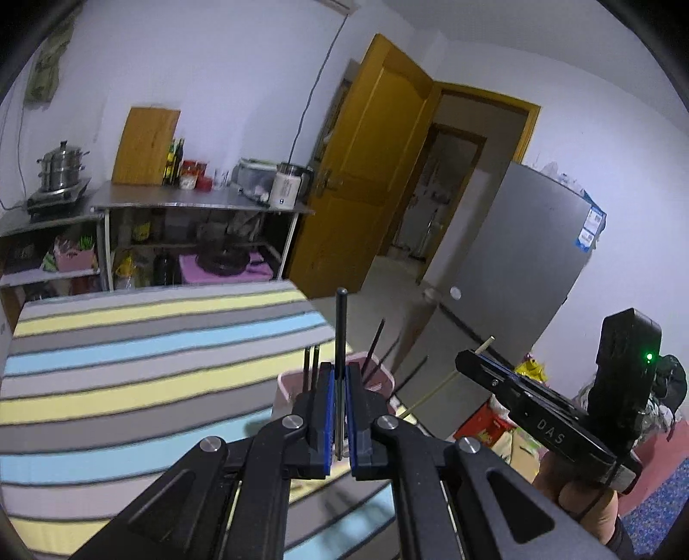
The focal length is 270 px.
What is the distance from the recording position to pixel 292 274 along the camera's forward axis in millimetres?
1768

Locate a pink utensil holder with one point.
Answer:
[287, 386]

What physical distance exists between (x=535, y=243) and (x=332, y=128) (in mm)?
1328

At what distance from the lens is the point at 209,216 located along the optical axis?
1.435 metres

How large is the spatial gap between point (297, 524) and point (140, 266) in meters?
1.592

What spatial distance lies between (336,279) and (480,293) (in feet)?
4.125

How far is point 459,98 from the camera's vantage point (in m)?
2.311

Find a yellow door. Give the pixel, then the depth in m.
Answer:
(379,164), 1.654 m

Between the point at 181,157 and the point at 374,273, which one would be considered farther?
the point at 374,273

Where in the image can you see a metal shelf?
(194, 207)

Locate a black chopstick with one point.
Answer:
(341, 328)

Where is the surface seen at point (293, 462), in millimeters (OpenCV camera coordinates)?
(-14, 48, 68)

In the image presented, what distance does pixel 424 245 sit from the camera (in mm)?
3979

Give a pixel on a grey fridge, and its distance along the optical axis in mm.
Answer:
(526, 267), 898 mm

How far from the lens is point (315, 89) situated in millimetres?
1350

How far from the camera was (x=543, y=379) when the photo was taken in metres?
1.025

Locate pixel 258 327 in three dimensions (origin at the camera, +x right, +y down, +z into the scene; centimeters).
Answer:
(-17.9, 5.6, 55.2)

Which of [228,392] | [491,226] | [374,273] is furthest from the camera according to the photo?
[374,273]

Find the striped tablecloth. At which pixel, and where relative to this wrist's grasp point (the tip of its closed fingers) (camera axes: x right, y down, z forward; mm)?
[129, 366], offset (-361, 77, 204)

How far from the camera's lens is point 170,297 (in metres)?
0.518

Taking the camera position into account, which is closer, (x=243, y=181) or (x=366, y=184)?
(x=243, y=181)

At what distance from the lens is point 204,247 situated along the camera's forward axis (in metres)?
1.376

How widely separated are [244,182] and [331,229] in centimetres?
66.7
